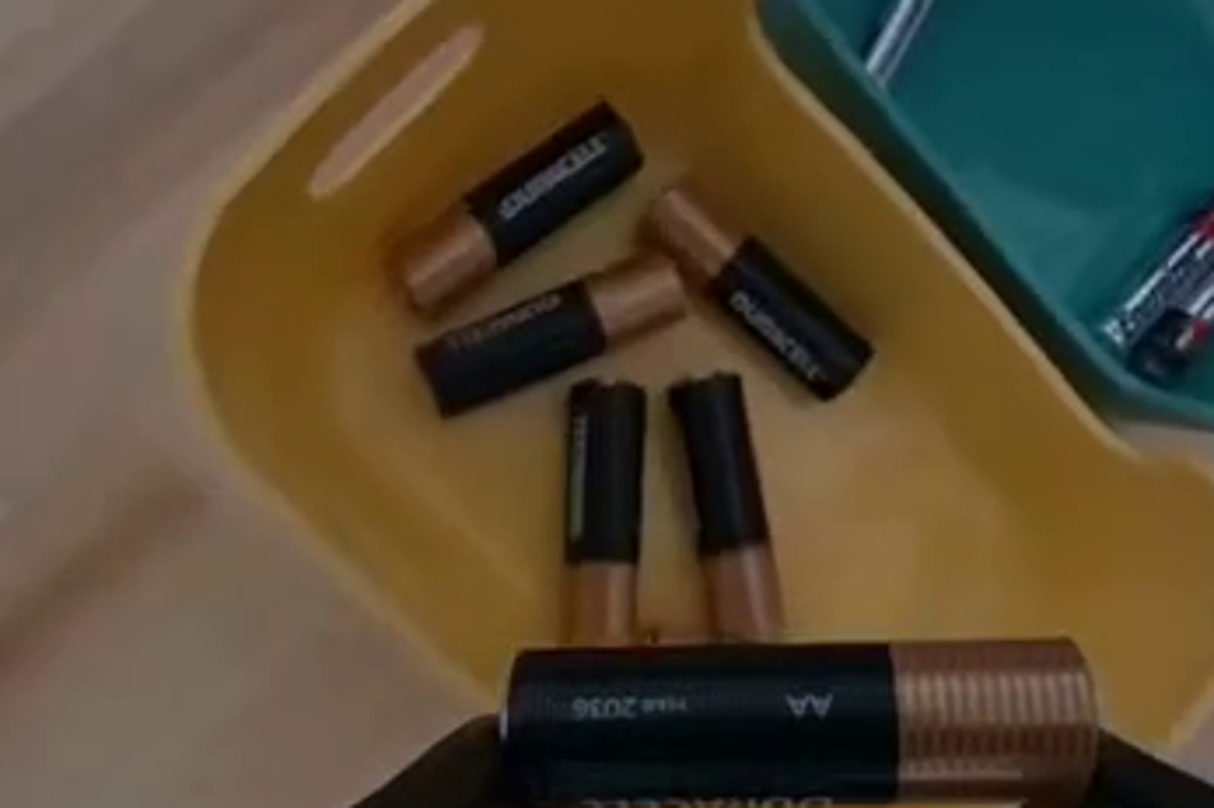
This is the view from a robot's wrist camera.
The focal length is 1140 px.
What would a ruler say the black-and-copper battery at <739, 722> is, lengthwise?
4.9 centimeters.
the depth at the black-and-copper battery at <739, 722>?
9.2 centimeters.
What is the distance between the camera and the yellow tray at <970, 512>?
22.6 centimeters.
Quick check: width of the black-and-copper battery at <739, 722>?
1.3 centimeters.
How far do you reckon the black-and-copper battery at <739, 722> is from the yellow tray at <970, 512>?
14.7 centimeters.
